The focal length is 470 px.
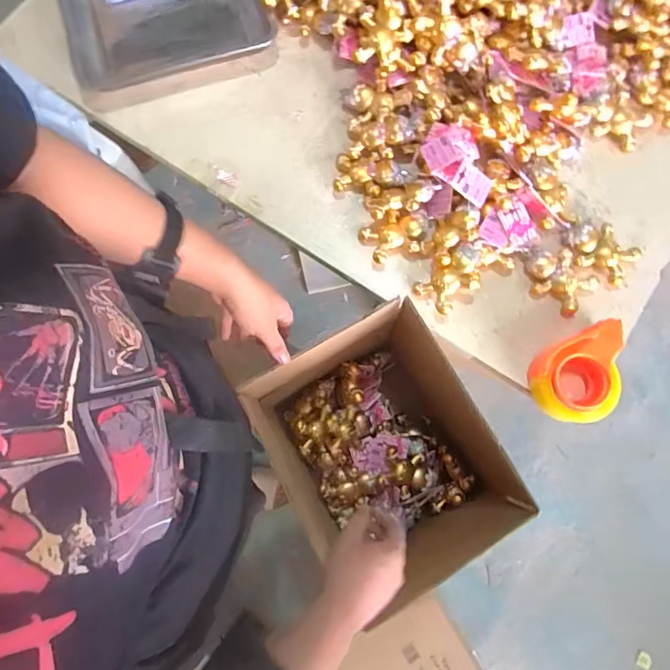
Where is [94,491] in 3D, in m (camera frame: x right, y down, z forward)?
(-0.122, 0.079, 0.241)

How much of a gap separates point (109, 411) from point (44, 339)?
58 mm

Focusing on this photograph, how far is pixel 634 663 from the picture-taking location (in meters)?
1.218

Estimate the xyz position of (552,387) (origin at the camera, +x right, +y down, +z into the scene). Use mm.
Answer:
(313, 75, 668)

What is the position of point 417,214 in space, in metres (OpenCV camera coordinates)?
(0.131, -0.190, 0.737)

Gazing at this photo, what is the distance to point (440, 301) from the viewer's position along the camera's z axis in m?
0.710

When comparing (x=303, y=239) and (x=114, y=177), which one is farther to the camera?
(x=303, y=239)

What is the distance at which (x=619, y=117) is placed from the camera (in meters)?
0.768

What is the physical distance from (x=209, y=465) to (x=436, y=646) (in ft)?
3.156

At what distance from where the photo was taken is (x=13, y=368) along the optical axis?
214mm

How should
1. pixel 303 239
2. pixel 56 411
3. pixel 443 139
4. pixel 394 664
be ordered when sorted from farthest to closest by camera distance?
pixel 394 664
pixel 303 239
pixel 443 139
pixel 56 411

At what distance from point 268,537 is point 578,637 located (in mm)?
898

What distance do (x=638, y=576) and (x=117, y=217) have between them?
4.978ft

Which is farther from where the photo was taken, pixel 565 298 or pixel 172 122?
pixel 172 122

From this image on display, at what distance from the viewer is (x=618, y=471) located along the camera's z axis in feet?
4.310

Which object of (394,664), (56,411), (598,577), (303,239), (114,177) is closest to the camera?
(56,411)

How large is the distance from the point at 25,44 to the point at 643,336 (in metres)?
1.703

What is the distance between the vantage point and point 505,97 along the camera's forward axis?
0.727 metres

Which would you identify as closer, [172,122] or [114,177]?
[114,177]

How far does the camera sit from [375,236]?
29.08 inches

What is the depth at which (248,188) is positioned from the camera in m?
0.790

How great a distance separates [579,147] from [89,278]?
0.774 meters

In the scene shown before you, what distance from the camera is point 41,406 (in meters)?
0.232
